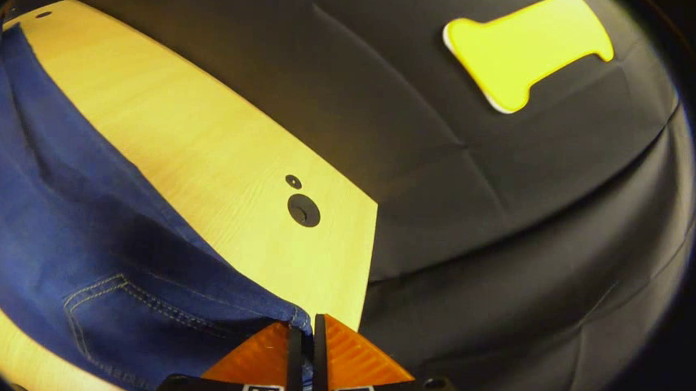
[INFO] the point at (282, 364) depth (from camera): 7.7 cm
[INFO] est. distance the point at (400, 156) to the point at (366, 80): 15.2 cm
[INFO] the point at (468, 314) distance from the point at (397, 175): 37.6 cm
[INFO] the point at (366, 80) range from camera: 32.4 cm
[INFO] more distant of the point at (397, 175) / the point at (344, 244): The point at (397, 175)
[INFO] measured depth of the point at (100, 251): 10.2 cm
